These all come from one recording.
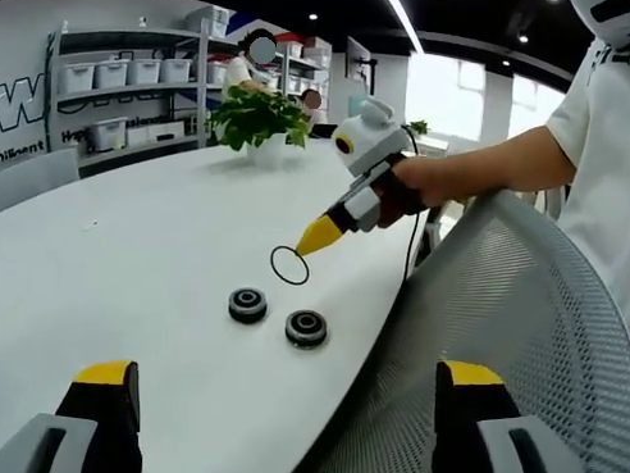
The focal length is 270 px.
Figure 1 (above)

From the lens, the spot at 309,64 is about 3.79 m away.
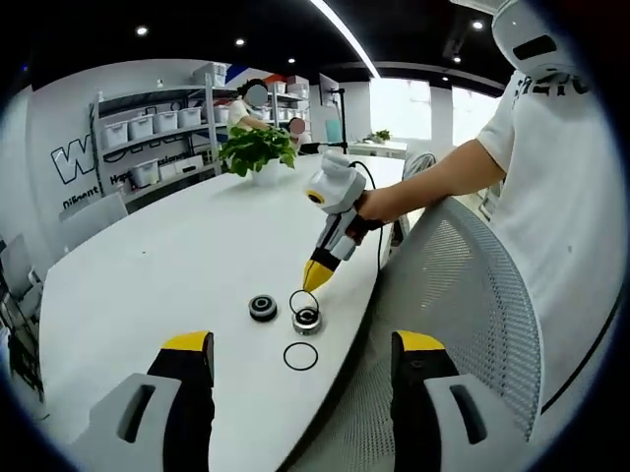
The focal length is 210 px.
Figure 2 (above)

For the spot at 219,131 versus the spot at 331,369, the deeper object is the spot at 219,131.
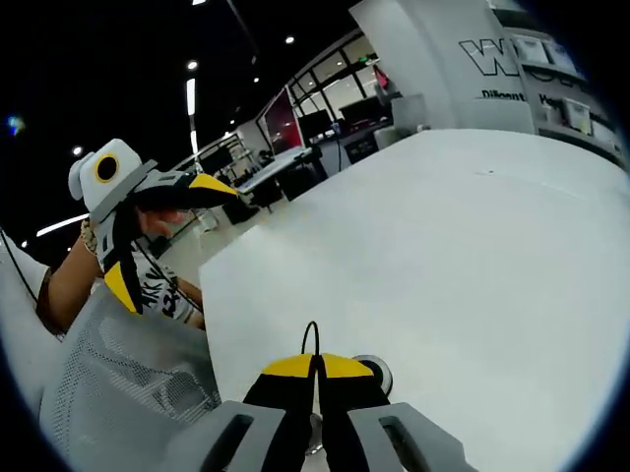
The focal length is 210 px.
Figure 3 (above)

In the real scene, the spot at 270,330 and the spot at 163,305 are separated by 0.56 m, point to point.
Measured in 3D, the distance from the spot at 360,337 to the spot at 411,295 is 0.07 m.
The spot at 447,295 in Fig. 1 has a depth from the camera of 0.27 m.
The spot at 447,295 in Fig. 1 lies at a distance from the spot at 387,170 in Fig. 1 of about 0.15 m.
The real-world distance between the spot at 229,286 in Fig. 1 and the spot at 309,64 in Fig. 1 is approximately 4.49 m.
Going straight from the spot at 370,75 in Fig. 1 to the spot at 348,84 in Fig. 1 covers 3.65 m.
